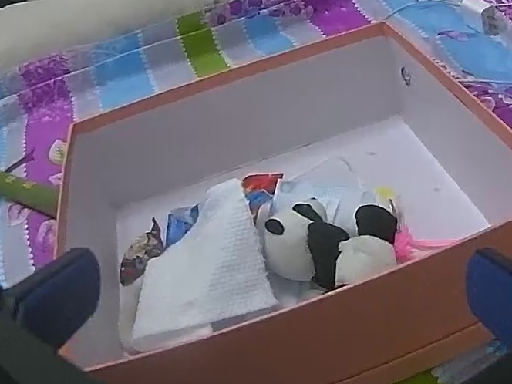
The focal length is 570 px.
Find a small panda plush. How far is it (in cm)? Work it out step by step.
Location: (284, 233)
Opposite edges: (281, 276), (297, 203)
Apparent span = sqrt((297 - 281)^2 + (276 - 203)^2) = 75 px
Actual span: about 5.7 cm
Depth = focal length * actual span / apparent span = 570 * 5.7 / 75 = 43.3 cm
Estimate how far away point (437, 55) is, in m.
0.713
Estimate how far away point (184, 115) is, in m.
0.569
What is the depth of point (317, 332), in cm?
31.3
